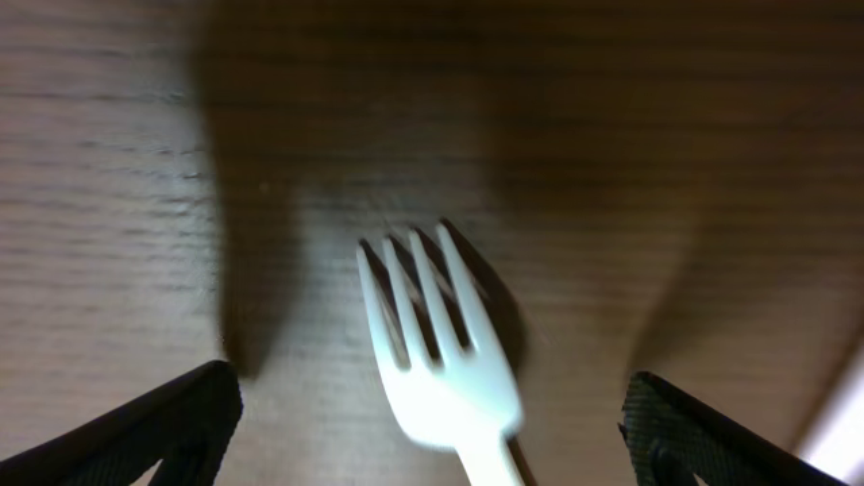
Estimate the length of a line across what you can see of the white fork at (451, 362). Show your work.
Actual size ~ 2.5 cm
Edge pixels: (384, 383), (500, 347)
Apparent size = sqrt((500 - 384)**2 + (383 - 347)**2) = 121 px
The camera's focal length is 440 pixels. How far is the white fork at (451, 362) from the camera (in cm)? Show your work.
Depth = focal length * actual size / apparent size = 440 * 2.5 / 121 = 9.1 cm
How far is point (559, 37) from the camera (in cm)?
6.3
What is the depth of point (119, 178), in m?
0.074
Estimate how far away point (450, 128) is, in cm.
7.0
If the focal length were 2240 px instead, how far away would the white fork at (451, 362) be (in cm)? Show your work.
Depth = focal length * actual size / apparent size = 2240 * 2.5 / 121 = 46.3 cm
